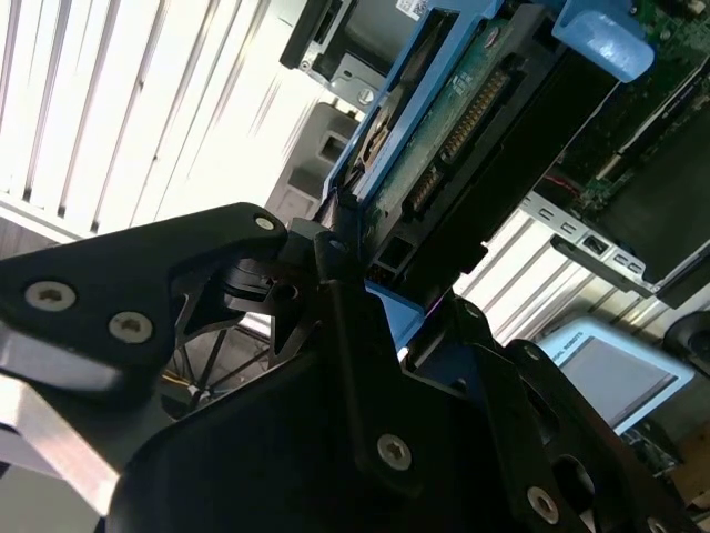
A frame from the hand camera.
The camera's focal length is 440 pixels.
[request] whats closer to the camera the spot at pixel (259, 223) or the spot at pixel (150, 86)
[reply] The spot at pixel (259, 223)
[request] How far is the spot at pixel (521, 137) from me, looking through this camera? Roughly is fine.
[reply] Around 11 centimeters
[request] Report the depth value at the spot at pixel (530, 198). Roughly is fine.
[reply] Around 31 centimeters
